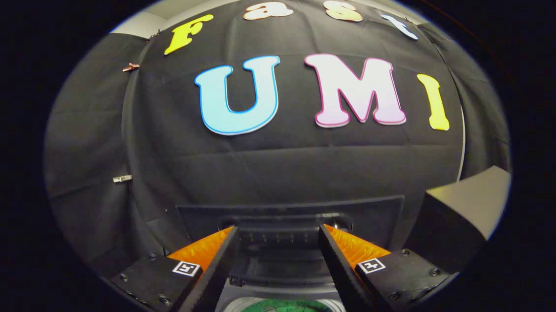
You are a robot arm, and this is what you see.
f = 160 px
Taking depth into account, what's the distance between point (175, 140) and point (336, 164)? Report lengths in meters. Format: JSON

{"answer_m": 0.610}

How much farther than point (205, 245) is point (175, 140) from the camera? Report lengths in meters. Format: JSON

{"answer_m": 0.451}

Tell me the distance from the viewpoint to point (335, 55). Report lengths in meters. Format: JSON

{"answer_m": 0.446}

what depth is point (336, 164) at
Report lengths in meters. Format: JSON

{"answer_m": 0.497}

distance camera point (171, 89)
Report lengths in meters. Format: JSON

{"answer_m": 0.533}

